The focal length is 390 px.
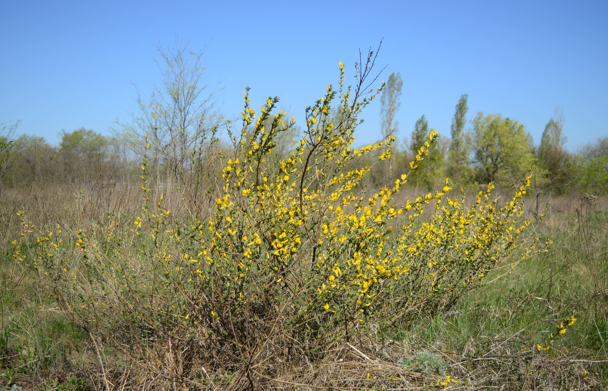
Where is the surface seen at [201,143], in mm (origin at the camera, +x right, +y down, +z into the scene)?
(-576, -292, 2213)

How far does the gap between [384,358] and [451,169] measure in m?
27.2

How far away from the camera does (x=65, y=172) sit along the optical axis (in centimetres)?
779

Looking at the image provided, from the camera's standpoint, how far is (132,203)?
262 inches

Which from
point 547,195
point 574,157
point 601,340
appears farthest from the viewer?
point 574,157

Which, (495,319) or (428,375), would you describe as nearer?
(428,375)

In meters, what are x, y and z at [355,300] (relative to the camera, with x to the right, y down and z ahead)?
(0.31, 0.63, 2.38)

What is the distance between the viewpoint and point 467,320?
3338 millimetres

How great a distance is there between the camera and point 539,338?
3014mm

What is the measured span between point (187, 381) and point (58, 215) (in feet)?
15.0

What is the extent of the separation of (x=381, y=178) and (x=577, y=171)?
15.2m

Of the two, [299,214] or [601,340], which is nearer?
[299,214]

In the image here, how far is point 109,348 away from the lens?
8.96ft

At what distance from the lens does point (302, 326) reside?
2.48 metres

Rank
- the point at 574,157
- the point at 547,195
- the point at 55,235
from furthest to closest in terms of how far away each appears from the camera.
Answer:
the point at 574,157
the point at 547,195
the point at 55,235

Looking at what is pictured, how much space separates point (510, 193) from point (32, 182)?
1663cm

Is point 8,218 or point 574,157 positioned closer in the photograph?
point 8,218

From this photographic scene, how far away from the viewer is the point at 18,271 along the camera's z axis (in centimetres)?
418

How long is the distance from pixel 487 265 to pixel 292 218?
2130 mm

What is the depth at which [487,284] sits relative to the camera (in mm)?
4254

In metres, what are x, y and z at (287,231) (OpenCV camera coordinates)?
(-0.09, 0.20, 2.20)

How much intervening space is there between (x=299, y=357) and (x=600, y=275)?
3.72m

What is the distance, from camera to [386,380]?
2.30 metres
